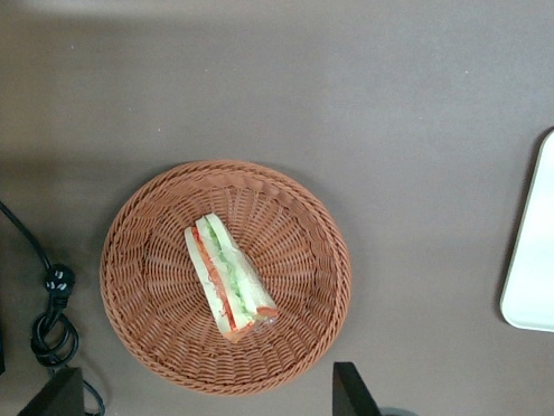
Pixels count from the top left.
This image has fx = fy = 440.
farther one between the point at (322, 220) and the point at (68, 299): the point at (68, 299)
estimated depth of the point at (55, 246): 54.9cm
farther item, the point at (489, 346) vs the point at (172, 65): the point at (489, 346)
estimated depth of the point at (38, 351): 55.2cm
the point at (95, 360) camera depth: 58.4cm
